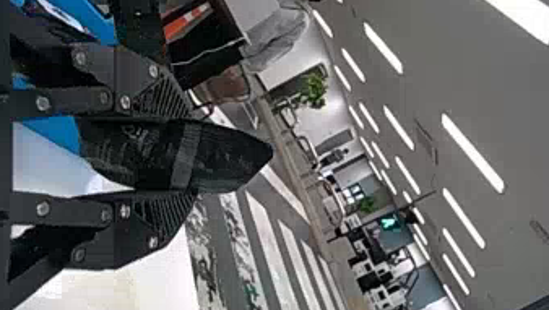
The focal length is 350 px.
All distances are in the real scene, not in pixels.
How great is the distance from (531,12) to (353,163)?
224.98 inches

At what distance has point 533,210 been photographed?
11.657 ft

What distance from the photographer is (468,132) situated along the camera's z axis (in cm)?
414.8

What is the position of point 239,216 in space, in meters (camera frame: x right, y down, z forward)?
(-0.327, 0.600, 3.471)

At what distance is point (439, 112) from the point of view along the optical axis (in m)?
4.666

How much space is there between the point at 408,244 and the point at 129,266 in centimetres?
895.3

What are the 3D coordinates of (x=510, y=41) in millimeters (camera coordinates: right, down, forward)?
(1905, -919, 2654)

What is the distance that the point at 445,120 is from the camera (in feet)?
14.729

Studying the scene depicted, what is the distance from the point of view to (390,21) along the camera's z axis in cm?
470.3

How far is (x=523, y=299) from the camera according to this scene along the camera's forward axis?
16.590ft

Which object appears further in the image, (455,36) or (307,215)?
(307,215)

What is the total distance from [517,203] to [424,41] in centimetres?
220.3

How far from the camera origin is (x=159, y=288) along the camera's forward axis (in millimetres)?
548

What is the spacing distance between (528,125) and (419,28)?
1.775m

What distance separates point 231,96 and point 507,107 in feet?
8.346

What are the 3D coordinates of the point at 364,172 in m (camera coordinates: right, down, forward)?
(2.041, 0.403, 7.789)

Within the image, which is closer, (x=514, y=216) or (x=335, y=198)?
(x=514, y=216)

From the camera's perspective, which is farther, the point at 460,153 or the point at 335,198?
the point at 335,198

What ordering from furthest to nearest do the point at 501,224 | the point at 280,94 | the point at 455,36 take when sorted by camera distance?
the point at 280,94, the point at 501,224, the point at 455,36

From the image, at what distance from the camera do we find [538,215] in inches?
137.87

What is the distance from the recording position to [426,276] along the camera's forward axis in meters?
8.700

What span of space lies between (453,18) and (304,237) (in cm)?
402.0

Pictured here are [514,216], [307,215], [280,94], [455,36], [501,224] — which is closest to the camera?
[455,36]
